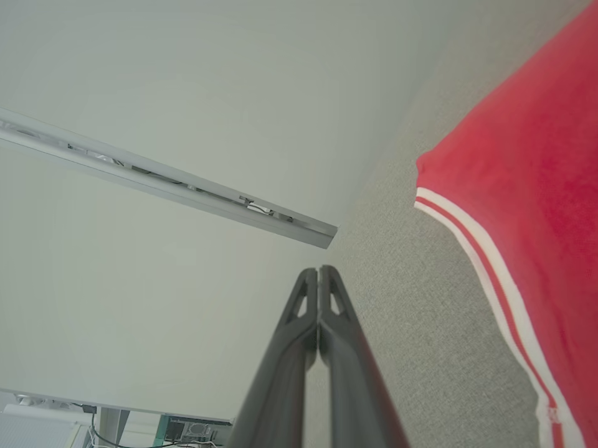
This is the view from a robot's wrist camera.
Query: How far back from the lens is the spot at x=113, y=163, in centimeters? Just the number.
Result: 70.2
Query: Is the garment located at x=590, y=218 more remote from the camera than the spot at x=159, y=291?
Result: no
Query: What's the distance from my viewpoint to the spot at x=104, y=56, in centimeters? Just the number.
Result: 59.5
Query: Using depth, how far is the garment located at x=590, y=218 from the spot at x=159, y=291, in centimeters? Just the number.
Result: 94.0
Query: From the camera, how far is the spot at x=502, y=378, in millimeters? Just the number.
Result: 149
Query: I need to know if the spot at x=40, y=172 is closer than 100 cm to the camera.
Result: yes
